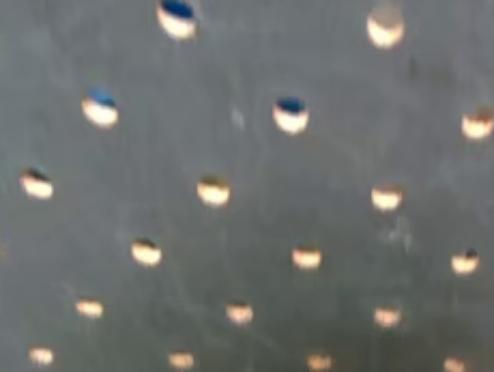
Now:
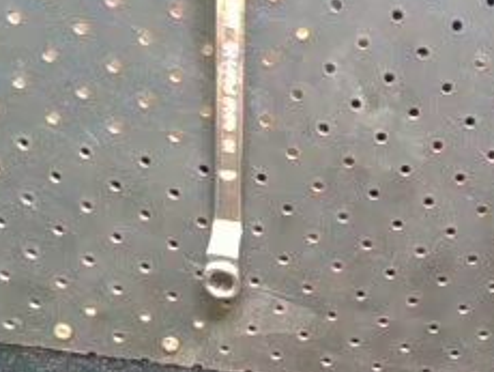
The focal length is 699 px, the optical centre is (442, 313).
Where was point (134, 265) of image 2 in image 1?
out of view
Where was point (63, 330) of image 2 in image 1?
out of view
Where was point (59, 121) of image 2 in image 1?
out of view
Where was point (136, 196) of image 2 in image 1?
out of view
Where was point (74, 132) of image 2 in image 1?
out of view
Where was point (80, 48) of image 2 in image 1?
out of view
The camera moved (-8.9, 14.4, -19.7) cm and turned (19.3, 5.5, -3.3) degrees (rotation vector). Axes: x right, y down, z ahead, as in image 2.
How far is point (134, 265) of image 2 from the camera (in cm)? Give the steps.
In image 1: out of view, so can't triangulate
Depth by eye ≈ 33.6 cm
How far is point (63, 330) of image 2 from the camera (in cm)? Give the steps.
In image 1: out of view, so can't triangulate
Depth by eye ≈ 34.8 cm
